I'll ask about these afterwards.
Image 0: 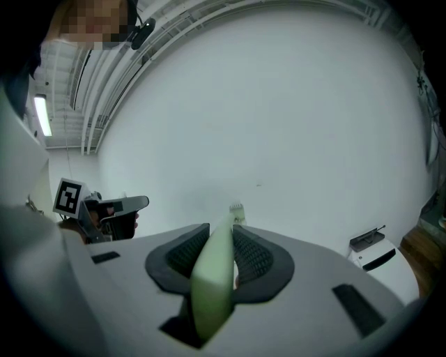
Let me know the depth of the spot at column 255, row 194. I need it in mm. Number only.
544
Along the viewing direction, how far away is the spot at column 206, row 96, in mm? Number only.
584
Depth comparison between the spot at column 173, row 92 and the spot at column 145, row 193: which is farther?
spot at column 145, row 193
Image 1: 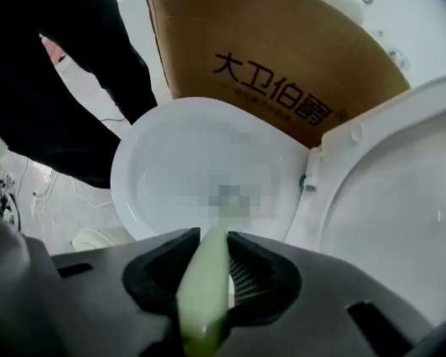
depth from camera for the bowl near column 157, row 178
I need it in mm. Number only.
283
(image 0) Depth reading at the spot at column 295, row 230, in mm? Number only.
478
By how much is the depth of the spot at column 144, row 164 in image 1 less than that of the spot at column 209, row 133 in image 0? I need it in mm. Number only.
343
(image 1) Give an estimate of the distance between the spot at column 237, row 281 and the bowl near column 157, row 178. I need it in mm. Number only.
269
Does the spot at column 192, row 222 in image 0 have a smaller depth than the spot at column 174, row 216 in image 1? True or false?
False
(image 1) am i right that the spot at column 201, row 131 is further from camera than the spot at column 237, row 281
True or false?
True
